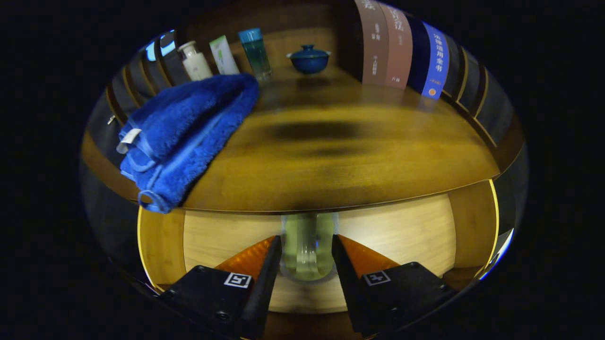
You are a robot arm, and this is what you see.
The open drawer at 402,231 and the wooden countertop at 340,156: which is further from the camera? open drawer
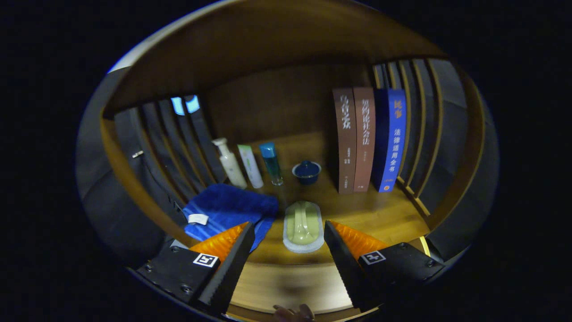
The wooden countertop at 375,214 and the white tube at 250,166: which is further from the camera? white tube
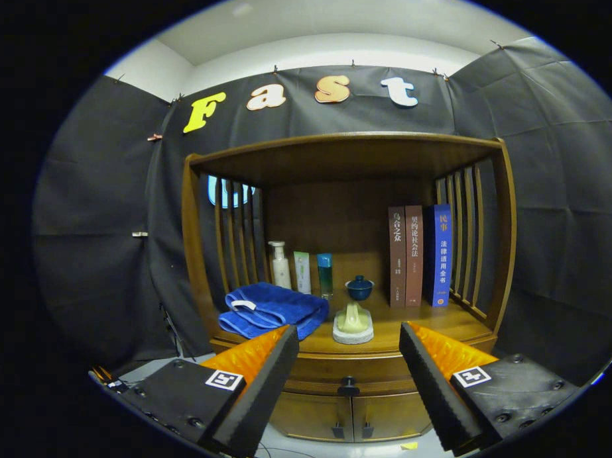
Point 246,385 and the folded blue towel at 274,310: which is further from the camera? folded blue towel at 274,310
